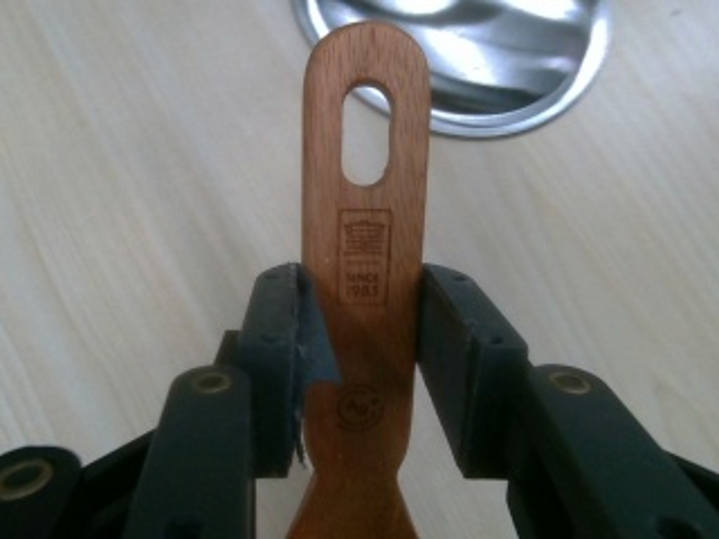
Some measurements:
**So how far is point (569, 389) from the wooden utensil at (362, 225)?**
The distance is about 4.4 centimeters.

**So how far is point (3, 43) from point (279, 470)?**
The distance is about 19.6 centimeters.

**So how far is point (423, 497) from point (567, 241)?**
The distance is about 11.7 centimeters.

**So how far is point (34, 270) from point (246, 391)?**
The distance is about 13.8 centimeters.

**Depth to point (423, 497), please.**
Approximately 17.5 centimeters.

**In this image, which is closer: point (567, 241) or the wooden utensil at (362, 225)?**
Looks like the wooden utensil at (362, 225).

